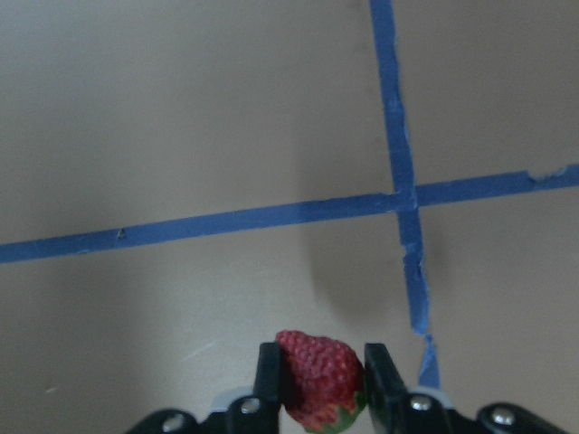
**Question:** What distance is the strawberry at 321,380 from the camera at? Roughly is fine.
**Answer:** 143 mm

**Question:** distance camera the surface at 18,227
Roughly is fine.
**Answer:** 213 mm

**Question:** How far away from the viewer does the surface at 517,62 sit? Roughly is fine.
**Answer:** 184 mm

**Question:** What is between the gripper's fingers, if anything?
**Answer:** A red strawberry-like object

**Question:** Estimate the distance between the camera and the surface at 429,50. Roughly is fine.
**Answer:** 187 mm

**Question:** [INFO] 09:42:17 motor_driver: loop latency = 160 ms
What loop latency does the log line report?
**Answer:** 160 ms

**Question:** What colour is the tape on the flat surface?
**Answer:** The tape is blue.

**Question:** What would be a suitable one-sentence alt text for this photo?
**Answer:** A black robot gripper has a red strawberry-like object between its fingers above a surface marked with crossing strips of blue tape.

